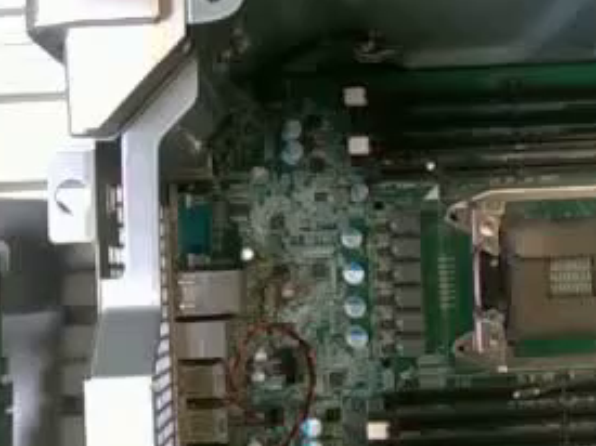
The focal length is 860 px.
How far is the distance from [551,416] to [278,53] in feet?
0.62

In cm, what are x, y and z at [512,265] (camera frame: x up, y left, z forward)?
(-1.8, -9.1, 36.1)

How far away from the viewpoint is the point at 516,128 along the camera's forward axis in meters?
0.36

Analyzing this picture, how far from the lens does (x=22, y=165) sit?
39.0 cm

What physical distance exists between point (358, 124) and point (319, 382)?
11.0 cm

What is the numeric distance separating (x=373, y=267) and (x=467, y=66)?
9.6 centimetres

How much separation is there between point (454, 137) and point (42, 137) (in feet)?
0.61

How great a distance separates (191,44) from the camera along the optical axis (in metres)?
0.23

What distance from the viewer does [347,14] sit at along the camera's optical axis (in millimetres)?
293

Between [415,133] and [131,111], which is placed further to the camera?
[415,133]

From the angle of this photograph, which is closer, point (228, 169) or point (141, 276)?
point (141, 276)

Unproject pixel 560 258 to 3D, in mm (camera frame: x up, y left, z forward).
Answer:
(-15, -112, 361)

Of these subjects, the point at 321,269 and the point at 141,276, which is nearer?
the point at 141,276

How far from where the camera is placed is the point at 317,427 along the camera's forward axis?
13.81 inches

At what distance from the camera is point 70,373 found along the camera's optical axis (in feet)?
1.26

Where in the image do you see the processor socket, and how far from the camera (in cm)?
(573,276), 36.0 cm

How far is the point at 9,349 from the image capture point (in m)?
0.37

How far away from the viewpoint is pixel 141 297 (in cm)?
22.7
